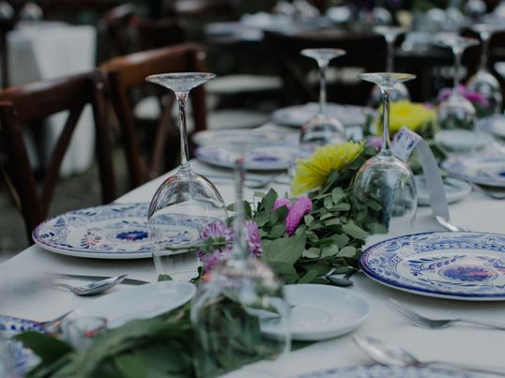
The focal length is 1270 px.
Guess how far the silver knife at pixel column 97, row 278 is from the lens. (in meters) 1.507 meters
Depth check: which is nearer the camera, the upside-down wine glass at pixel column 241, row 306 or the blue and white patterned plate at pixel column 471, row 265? The upside-down wine glass
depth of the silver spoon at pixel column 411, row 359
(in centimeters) 123.0 centimeters
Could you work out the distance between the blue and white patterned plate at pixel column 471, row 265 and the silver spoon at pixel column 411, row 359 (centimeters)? 31.0 centimeters
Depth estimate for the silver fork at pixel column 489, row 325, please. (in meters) 1.319 meters
